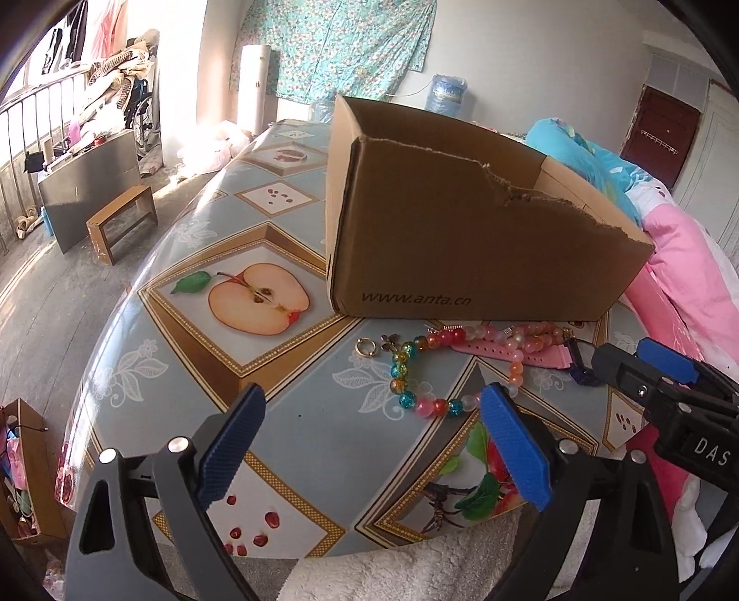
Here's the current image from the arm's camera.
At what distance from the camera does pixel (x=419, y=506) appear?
11.5 centimeters from the camera.

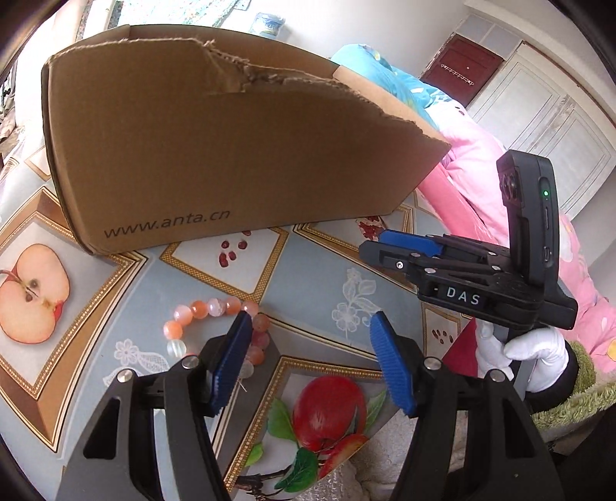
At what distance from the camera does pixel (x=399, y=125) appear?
12.7 centimeters from the camera.

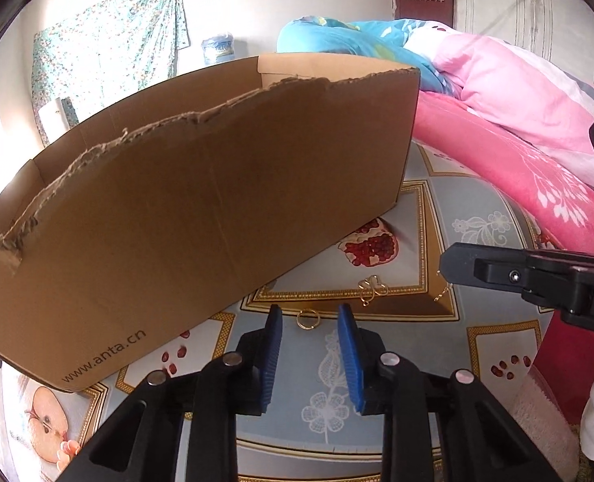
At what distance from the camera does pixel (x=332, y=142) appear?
11.2 centimeters from the camera.

